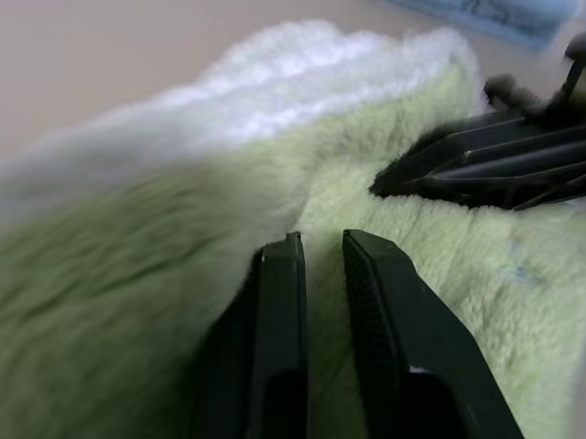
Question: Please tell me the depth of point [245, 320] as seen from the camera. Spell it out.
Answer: Sixty-five millimetres

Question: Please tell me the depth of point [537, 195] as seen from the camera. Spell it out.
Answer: One hundred twenty-six millimetres

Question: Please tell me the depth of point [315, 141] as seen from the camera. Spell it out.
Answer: Ninety-seven millimetres

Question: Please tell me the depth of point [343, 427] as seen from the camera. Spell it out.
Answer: Seventy-seven millimetres

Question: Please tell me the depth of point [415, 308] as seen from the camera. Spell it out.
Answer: Seventy millimetres

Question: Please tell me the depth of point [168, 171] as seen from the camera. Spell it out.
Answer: Seventy-one millimetres

